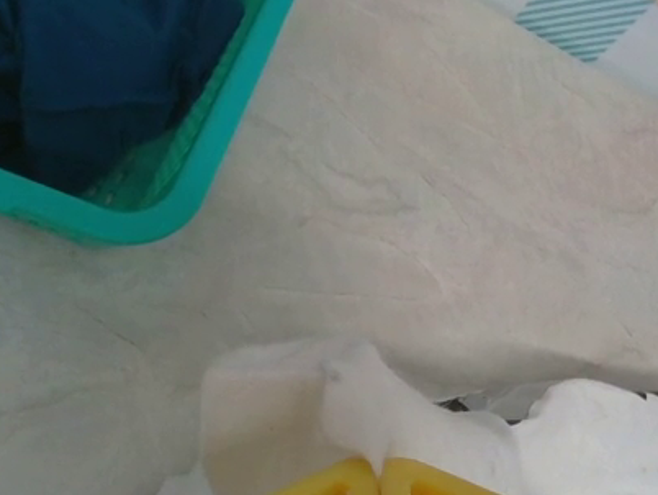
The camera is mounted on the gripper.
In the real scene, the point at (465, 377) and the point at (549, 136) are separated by 9.1 inches, point to point.
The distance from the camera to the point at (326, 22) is 19.2 inches.
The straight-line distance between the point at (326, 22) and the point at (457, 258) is 8.1 inches.
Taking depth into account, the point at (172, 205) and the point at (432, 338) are 8.0 inches apart.
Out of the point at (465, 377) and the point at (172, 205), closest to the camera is the point at (172, 205).
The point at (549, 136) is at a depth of 20.5 inches.
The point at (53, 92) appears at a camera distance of 12.5 inches.
